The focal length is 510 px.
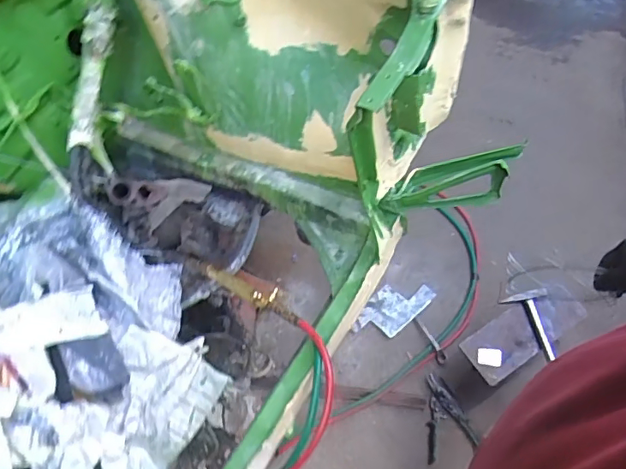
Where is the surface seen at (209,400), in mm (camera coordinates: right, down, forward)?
(-220, 356, 1096)

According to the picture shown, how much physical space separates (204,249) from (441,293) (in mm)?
842

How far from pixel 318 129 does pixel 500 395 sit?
3.076 ft

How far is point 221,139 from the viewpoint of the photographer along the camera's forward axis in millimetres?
1068

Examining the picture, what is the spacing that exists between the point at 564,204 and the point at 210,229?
130.2cm

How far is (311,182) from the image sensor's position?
1046 mm

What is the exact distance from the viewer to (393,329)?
1.534m

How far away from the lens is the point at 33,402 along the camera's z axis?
85.4 cm

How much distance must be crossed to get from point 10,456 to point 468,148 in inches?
68.42

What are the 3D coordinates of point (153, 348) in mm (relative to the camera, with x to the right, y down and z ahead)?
(-313, 225, 1018)

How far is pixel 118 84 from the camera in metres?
1.065

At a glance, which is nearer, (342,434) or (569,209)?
(342,434)

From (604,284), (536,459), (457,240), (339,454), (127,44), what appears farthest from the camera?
(457,240)

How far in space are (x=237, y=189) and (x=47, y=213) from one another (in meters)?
0.373

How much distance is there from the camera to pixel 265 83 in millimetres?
966

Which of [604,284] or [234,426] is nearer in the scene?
[604,284]

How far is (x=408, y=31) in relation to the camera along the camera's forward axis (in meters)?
0.729

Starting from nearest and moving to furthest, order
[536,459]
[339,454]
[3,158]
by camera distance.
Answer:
[536,459] < [3,158] < [339,454]

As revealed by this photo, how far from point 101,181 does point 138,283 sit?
217mm

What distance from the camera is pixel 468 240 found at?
66.51 inches

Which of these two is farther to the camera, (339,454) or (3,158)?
(339,454)

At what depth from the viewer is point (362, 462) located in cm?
136.8

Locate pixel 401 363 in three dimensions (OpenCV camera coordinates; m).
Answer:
(0.261, 0.380, 1.488)
